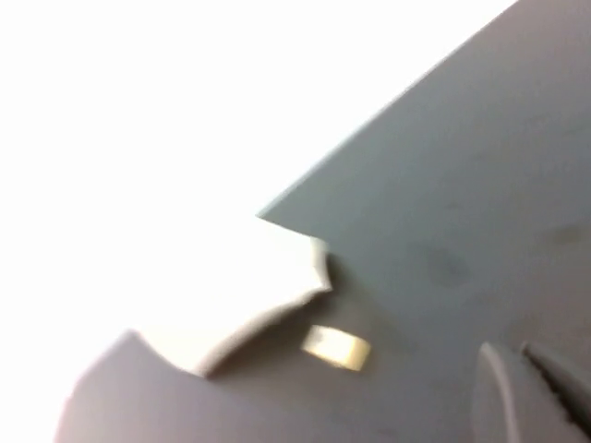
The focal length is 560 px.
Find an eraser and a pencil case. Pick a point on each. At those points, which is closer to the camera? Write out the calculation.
Eraser: pixel (337, 348), depth ≈ 41.7 cm
Pencil case: pixel (269, 287), depth ≈ 49.8 cm
Depths: 41.7 < 49.8
Closer to the camera: eraser
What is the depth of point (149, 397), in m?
0.612
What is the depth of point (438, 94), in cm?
50.7
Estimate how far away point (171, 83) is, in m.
0.632
